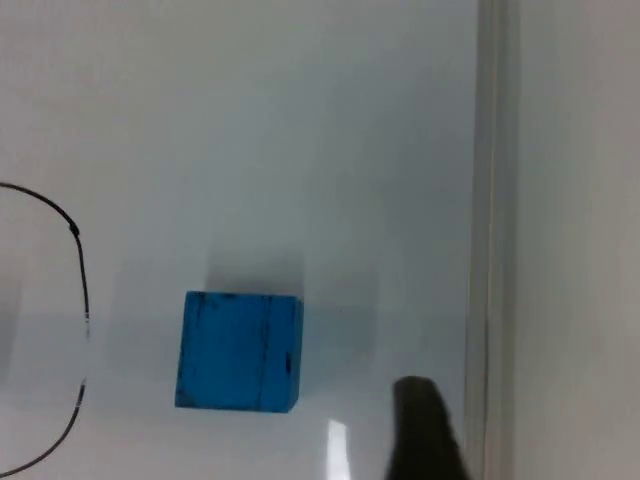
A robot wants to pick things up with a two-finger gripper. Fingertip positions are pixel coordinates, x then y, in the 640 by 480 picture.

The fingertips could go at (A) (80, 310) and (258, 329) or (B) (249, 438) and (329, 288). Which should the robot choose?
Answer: B

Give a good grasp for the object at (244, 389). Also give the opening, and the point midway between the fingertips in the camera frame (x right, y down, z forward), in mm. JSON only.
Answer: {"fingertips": [[174, 349], [324, 353]], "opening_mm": 70, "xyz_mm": [-32, 44, 284]}

